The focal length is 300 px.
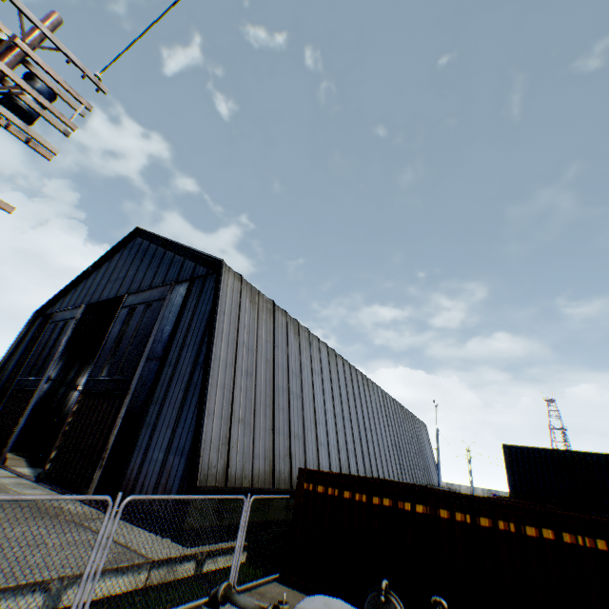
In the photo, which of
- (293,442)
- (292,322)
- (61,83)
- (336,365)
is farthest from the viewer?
(336,365)

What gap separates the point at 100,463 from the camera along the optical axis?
1295 cm

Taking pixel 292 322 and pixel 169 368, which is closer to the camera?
pixel 169 368

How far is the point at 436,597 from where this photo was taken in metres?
4.06

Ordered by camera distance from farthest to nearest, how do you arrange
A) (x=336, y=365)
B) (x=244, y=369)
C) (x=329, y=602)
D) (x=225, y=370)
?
(x=336, y=365) > (x=244, y=369) > (x=225, y=370) > (x=329, y=602)

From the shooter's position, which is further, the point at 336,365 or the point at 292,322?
the point at 336,365

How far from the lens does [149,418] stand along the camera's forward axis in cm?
1304

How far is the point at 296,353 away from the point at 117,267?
15245mm

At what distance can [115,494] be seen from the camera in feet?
38.4

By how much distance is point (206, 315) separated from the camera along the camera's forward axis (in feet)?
47.1

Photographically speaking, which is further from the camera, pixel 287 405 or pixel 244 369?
pixel 287 405

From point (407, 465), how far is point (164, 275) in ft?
99.7

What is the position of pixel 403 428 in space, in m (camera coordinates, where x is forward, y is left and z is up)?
(36.53, -11.93, -14.90)

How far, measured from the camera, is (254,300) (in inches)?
654

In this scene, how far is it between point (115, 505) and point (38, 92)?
301 inches

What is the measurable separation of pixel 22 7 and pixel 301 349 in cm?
1684

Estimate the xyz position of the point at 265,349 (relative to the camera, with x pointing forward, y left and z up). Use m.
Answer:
(16.02, 2.03, -2.38)

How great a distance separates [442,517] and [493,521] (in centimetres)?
114

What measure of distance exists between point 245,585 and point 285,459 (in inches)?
261

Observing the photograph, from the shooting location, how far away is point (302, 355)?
19.4 meters

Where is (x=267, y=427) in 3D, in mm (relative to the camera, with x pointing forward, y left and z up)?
(14062, 1692, -5691)

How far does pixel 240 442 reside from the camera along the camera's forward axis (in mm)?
12242

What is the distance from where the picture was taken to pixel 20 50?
202 inches
